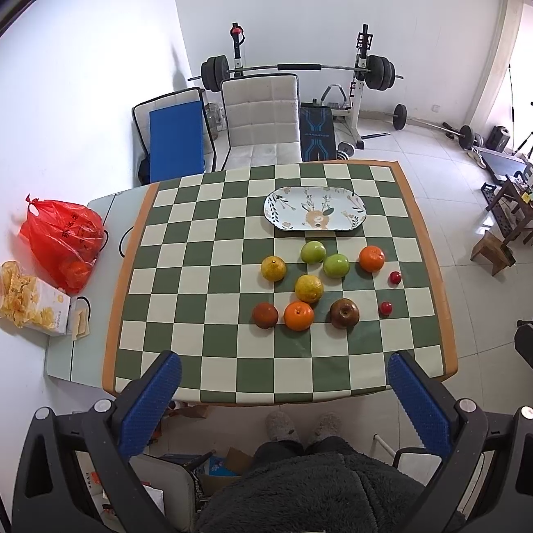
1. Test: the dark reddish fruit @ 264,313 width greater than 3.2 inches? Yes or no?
no
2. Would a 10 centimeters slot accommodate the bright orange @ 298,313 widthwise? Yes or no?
yes
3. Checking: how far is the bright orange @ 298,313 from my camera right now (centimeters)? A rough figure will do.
around 50 centimeters
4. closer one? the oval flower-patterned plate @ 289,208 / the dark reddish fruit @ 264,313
the dark reddish fruit
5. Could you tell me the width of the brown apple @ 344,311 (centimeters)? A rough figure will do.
around 6 centimeters
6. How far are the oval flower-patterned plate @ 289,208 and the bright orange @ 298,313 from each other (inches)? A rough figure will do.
around 12 inches
